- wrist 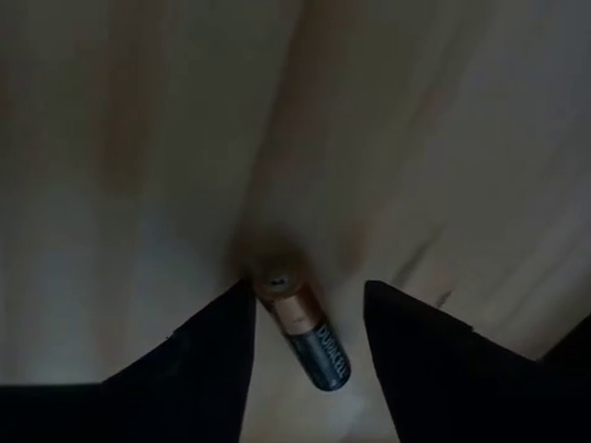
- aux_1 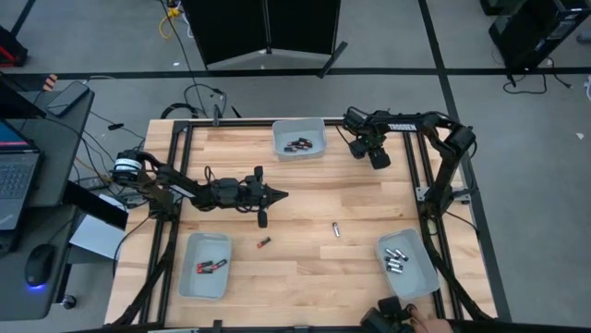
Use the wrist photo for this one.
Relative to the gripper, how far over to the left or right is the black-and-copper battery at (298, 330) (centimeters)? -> Left by 0.3 cm
